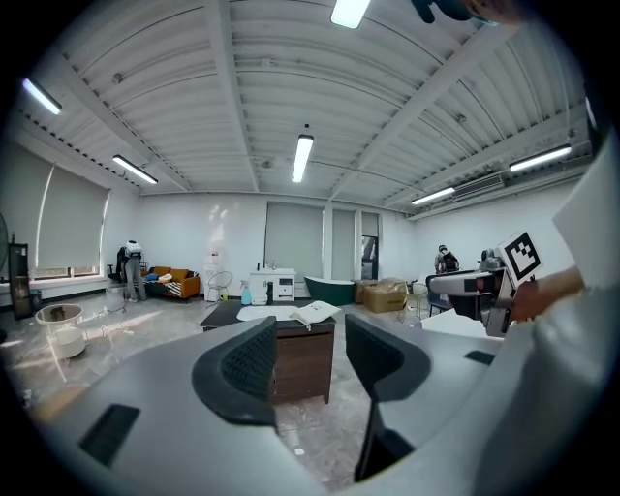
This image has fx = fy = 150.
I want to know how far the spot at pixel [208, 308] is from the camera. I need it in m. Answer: 2.46 meters.
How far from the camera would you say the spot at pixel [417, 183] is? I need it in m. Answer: 2.73 meters.
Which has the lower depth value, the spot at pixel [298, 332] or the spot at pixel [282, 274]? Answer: The spot at pixel [298, 332].
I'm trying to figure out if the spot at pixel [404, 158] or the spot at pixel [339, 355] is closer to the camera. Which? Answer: The spot at pixel [339, 355].
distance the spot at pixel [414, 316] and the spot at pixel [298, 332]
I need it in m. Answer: 2.76 meters.
